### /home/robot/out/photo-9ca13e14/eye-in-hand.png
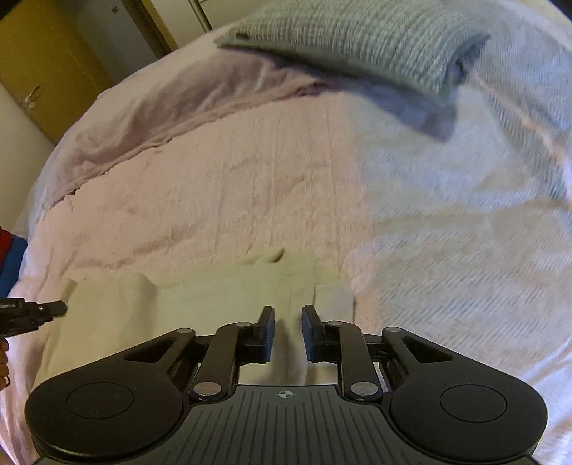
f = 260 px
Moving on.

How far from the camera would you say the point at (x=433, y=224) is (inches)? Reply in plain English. 8.4 inches.
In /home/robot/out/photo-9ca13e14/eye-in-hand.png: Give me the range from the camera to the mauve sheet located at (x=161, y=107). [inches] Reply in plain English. Around 17.0 inches.
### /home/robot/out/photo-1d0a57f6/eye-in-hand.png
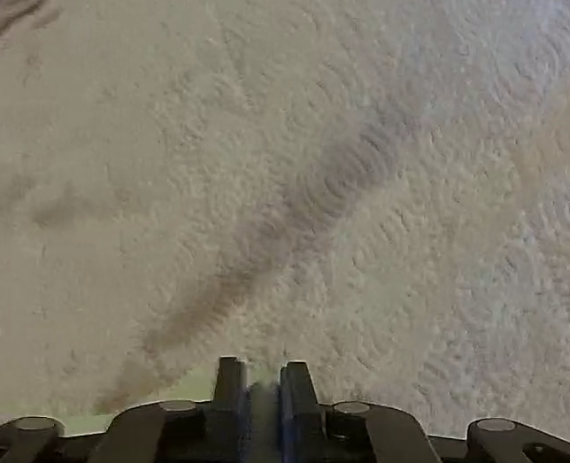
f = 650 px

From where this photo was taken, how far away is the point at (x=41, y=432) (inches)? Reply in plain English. About 3.4 inches.
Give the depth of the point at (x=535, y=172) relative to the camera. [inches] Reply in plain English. Approximately 5.3 inches.
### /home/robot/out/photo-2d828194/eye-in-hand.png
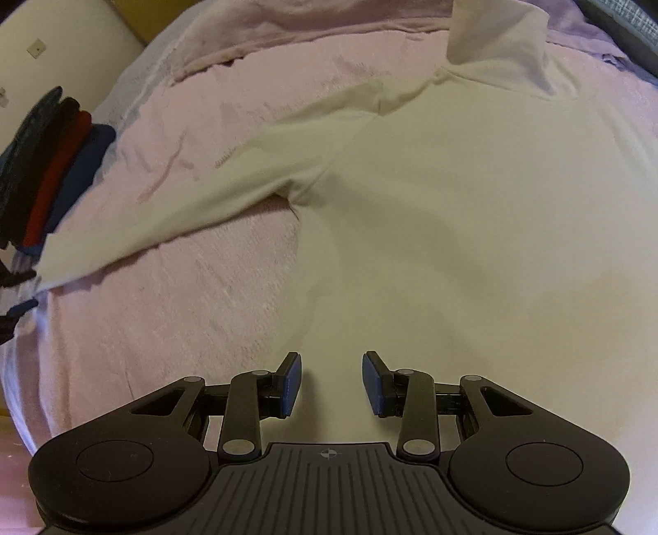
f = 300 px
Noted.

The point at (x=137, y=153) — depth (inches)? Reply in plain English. 12.6 inches or so.
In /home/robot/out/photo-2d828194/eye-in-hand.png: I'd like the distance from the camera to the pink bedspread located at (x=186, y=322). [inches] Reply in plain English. 6.7 inches from the camera.
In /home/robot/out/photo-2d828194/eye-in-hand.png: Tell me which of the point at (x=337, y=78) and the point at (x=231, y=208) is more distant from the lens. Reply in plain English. The point at (x=337, y=78) is the more distant one.
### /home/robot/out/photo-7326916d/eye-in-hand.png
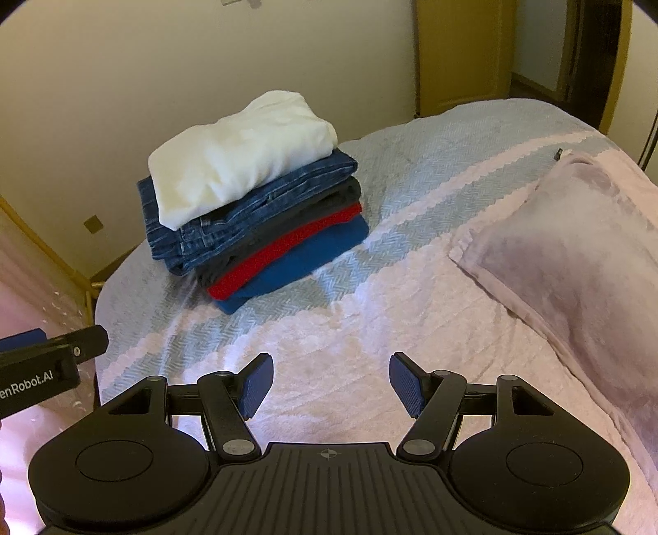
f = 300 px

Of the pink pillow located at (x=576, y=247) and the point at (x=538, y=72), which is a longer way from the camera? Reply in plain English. The point at (x=538, y=72) lies farther out.
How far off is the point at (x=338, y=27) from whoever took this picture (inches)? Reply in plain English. About 43.1 inches from the camera.
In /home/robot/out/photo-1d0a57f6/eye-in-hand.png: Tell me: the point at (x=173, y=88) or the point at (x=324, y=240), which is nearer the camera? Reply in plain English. Pretty sure it's the point at (x=324, y=240).
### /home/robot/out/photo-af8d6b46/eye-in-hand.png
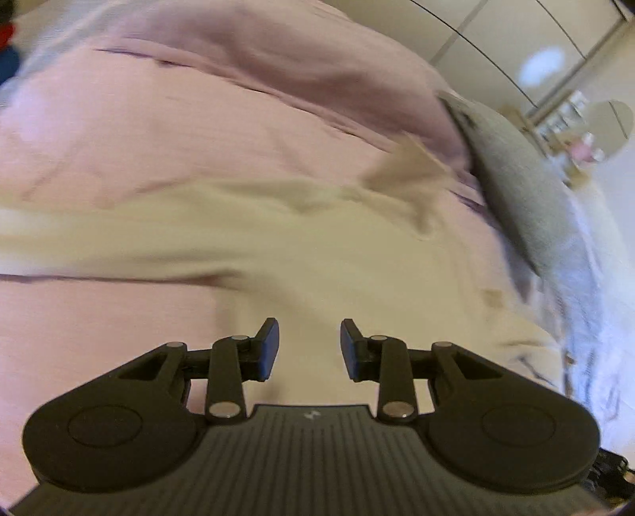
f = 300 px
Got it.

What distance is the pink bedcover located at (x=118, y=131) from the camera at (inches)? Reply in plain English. Roughly 11.1 inches.
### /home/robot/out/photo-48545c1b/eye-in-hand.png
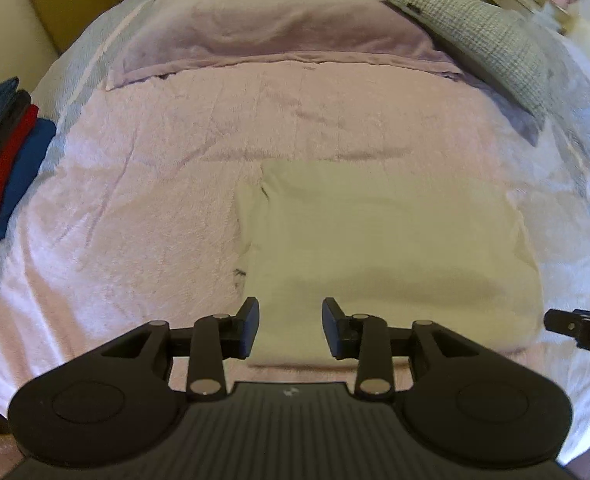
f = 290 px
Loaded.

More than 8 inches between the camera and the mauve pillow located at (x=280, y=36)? yes
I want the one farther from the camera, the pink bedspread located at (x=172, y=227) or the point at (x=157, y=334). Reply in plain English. Looks like the pink bedspread located at (x=172, y=227).
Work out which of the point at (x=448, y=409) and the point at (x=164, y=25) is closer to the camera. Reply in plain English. Closer: the point at (x=448, y=409)
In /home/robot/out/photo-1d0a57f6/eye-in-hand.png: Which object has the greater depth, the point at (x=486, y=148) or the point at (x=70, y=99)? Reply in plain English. The point at (x=70, y=99), I'd say.
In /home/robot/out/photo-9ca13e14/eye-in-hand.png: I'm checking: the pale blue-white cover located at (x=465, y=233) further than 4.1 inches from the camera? yes
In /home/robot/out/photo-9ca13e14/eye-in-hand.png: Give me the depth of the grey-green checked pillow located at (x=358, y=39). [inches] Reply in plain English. Depth: 9.9 inches.
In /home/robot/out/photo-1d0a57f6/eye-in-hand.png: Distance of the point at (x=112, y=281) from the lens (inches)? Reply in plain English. 8.6 inches.
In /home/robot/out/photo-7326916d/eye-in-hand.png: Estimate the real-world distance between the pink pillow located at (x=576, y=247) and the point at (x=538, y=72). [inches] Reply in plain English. Just about 121.3 inches.
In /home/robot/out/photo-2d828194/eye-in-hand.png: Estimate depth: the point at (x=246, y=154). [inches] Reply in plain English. About 8.7 inches.
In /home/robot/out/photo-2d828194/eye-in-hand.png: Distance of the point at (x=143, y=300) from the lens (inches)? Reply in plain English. The depth is 7.4 inches.
